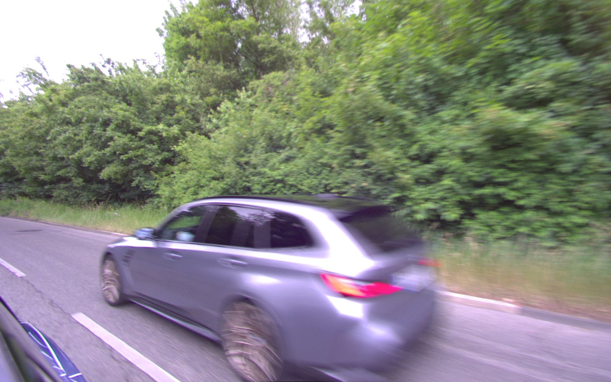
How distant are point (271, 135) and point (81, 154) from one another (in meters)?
11.0

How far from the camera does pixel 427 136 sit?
5774mm

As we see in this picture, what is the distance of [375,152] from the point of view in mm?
6564

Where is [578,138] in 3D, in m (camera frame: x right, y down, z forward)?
(3.72, -0.68, 4.26)

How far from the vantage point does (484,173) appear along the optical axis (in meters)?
5.02

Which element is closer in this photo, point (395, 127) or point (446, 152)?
point (446, 152)

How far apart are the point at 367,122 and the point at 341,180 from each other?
1.31 m

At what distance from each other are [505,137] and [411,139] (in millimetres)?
1676

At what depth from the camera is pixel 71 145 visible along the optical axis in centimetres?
1578

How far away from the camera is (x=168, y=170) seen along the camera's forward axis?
13.9 meters

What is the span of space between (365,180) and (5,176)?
30512 millimetres

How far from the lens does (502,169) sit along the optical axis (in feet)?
16.1

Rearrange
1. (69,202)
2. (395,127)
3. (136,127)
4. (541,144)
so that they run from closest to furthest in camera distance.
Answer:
(541,144)
(395,127)
(136,127)
(69,202)

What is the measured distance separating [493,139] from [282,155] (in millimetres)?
4913

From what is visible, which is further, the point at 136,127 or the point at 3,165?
the point at 3,165

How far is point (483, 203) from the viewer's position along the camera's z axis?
536cm

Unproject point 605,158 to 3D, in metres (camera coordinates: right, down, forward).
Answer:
(4.05, -0.40, 4.22)

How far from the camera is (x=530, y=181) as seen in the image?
468 cm

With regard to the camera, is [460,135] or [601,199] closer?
[601,199]

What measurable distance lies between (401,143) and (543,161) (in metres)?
2.24

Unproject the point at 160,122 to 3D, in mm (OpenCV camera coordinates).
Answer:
(-6863, -3231, 15579)

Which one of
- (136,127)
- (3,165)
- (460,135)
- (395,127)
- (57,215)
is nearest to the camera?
(460,135)

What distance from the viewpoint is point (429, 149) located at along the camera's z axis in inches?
226
